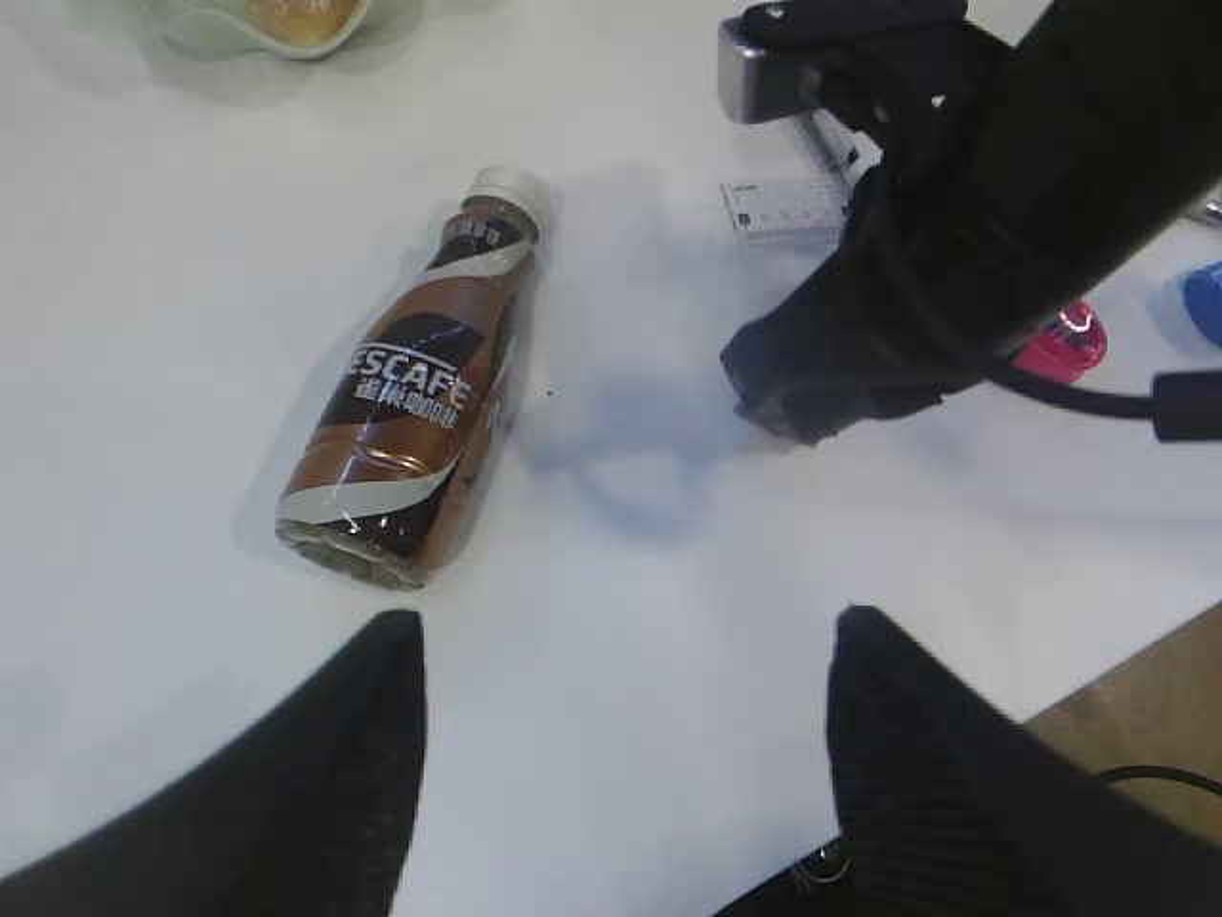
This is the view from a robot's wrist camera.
Test: the coffee at (413, 411) width greater than 2 cm?
Yes

What is the true length of the coffee at (413, 411), not its size in pixels?
16.3 cm

